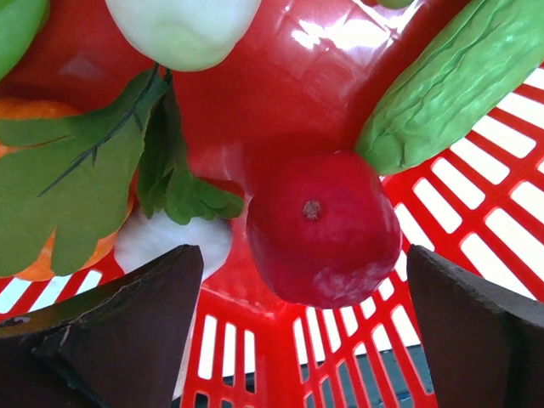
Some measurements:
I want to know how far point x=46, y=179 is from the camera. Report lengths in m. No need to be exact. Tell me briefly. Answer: Looks like 0.13 m.
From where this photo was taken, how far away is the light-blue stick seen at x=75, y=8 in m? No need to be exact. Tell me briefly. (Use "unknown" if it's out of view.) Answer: unknown
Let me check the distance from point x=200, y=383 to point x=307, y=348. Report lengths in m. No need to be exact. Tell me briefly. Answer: Estimated: 0.06 m.
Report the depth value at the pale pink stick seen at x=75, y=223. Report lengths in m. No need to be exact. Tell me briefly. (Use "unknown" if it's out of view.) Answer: unknown
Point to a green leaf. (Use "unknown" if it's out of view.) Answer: x=68, y=178
